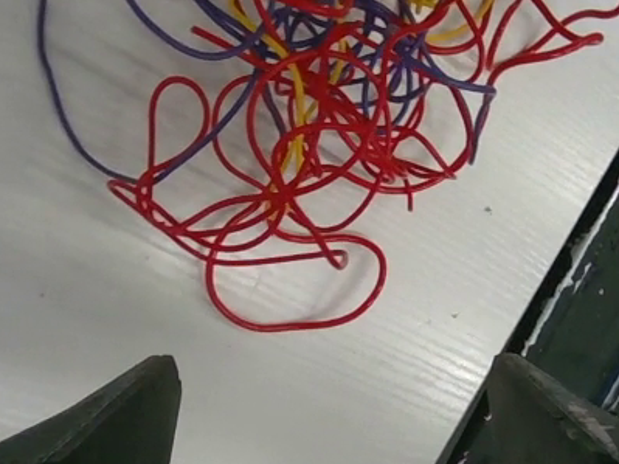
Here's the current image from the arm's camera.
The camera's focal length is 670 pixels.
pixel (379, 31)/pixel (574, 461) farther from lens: Pixel (379, 31).
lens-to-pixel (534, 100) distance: 26.6 cm.
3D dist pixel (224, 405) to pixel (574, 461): 18.0 cm.
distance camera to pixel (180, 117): 22.1 cm.
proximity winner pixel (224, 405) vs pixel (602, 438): Pixel (602, 438).
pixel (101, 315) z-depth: 22.7 cm.
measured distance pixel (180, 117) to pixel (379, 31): 6.9 cm.
